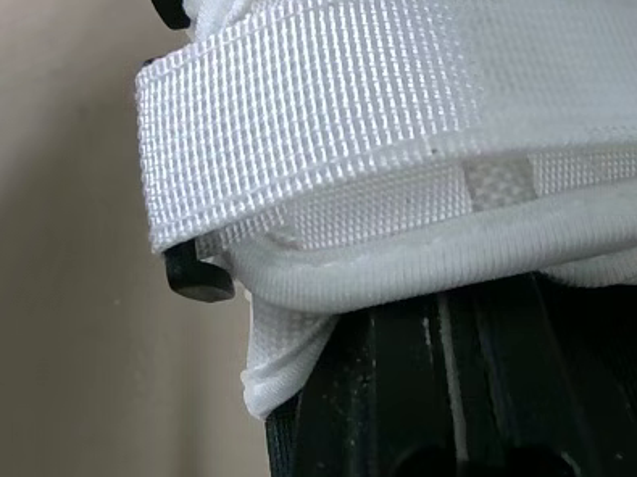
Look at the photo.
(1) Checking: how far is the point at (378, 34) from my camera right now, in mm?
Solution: The camera sees the point at (378, 34) at a depth of 62 millimetres.
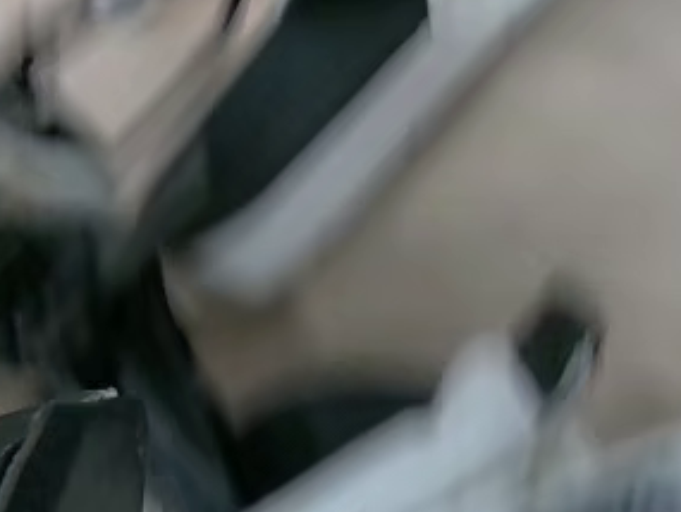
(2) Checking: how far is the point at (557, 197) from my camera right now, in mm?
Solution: The camera sees the point at (557, 197) at a depth of 233 millimetres.
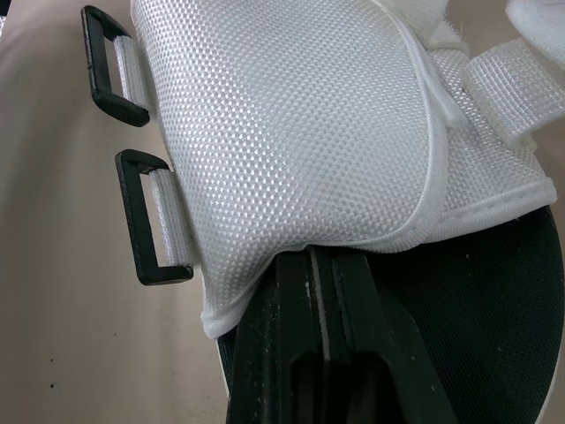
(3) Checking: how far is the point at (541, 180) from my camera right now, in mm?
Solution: The camera sees the point at (541, 180) at a depth of 97 millimetres.
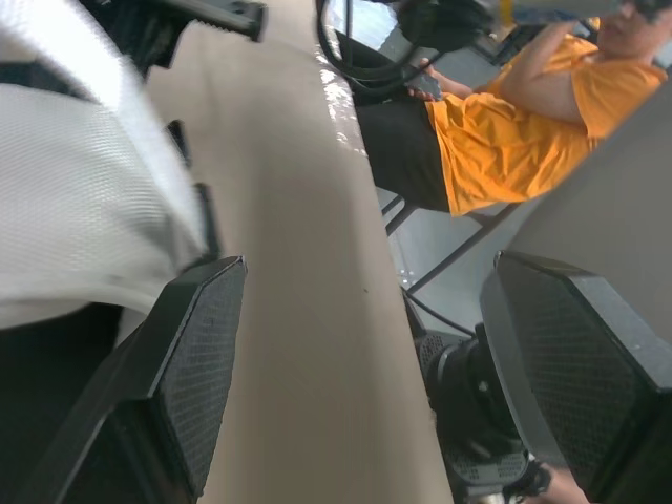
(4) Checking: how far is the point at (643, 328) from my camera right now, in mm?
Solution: The camera sees the point at (643, 328) at a depth of 65 millimetres.
